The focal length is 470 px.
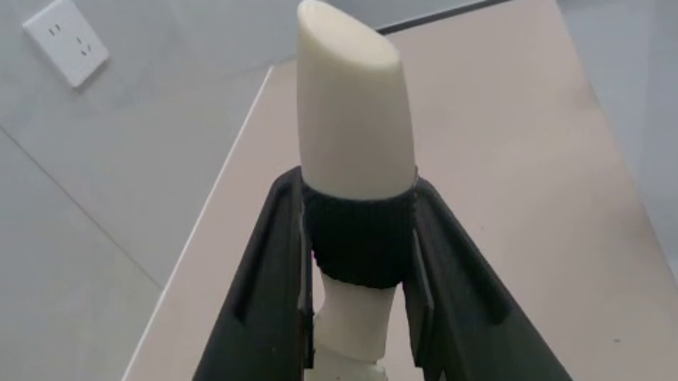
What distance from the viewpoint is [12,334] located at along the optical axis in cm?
42.3

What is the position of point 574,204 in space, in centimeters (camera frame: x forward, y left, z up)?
(52.1, -25.7, -1.6)

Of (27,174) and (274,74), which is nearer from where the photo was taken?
(27,174)

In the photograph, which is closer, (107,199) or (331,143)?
(331,143)

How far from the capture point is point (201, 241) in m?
0.688

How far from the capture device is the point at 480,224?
542mm

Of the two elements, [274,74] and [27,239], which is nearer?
[27,239]

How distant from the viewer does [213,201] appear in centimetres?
74.9

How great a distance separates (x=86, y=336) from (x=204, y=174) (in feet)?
1.050

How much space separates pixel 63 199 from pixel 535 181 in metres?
0.540

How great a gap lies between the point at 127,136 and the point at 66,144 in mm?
95

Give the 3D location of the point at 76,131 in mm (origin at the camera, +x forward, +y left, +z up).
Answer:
(522, 302, 67)

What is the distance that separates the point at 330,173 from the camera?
0.277 feet

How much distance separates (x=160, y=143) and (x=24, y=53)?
8.35 inches

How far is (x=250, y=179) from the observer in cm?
77.1

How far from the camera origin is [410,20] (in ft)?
8.002

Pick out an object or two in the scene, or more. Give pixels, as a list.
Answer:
- utensil [356, 104]

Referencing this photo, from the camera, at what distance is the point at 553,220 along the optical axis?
1.690 feet
